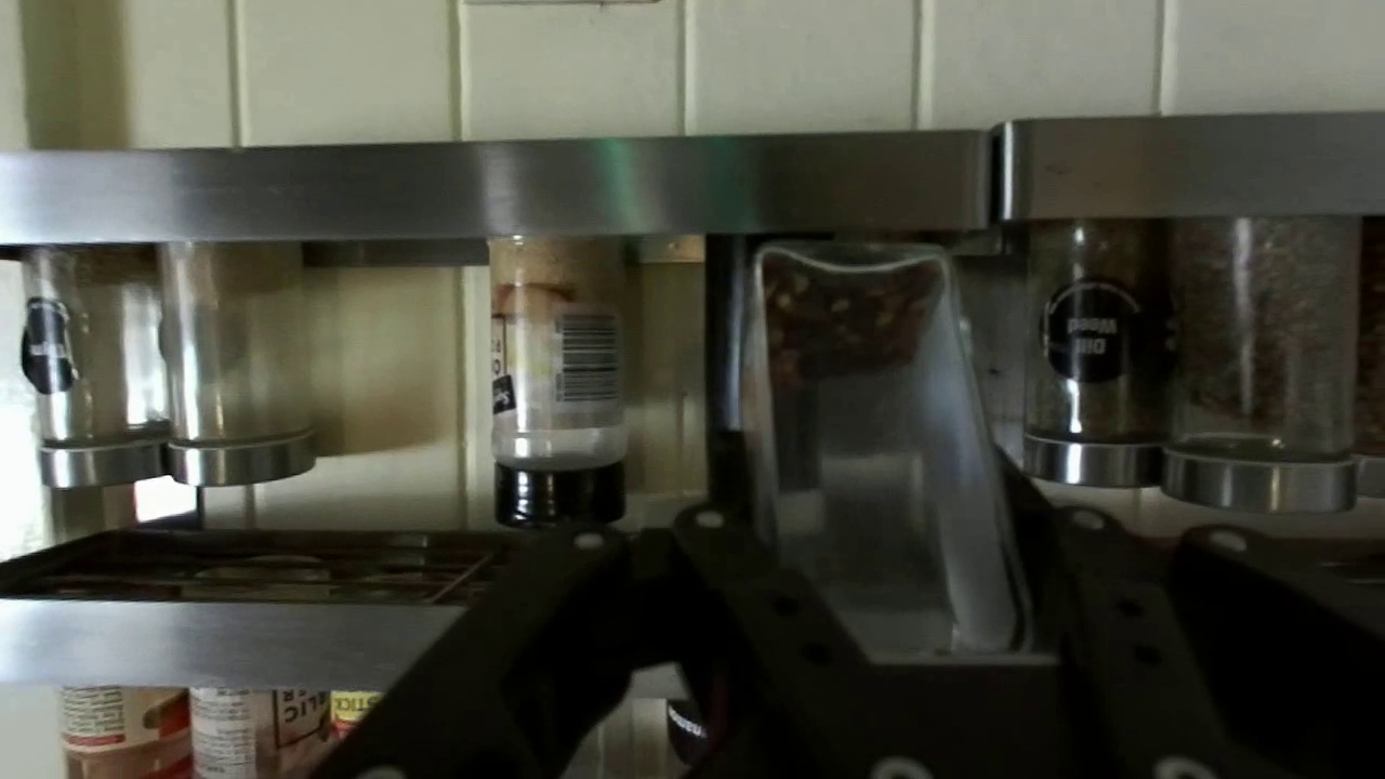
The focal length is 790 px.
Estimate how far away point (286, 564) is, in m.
0.279
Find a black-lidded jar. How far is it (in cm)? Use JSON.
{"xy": [557, 401], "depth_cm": 23.8}
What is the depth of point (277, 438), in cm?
27.5
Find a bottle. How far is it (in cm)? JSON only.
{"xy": [882, 454], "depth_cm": 15.2}
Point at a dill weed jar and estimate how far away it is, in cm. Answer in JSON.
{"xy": [1098, 326], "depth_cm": 24.1}
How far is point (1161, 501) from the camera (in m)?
0.285
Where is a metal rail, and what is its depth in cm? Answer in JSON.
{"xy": [693, 184], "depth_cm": 20.5}
